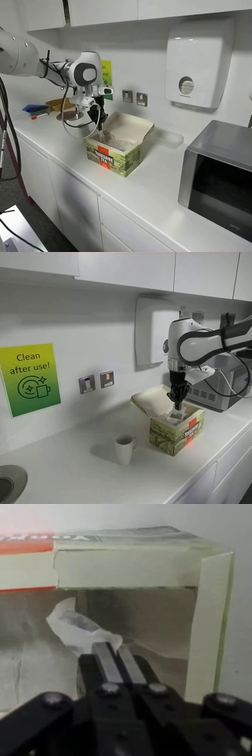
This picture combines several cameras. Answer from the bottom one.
The distance between the lens and the point at column 168, row 683 is 10.8 inches.
distance from the point at column 99, row 655 to the point at column 211, row 676 is roughly 4.0 inches
In camera coordinates, the point at column 211, row 676 has a depth of 9.6 inches.
Of the point at column 227, row 655 and the point at column 153, row 630, the one with the larger depth is the point at column 227, row 655.
The scene depth at the point at column 72, row 565 is 8.4 inches.
The scene depth at the point at column 114, row 649 is 6.4 inches.
The estimated depth of the point at column 99, row 655 from the camera is 6.2 inches.
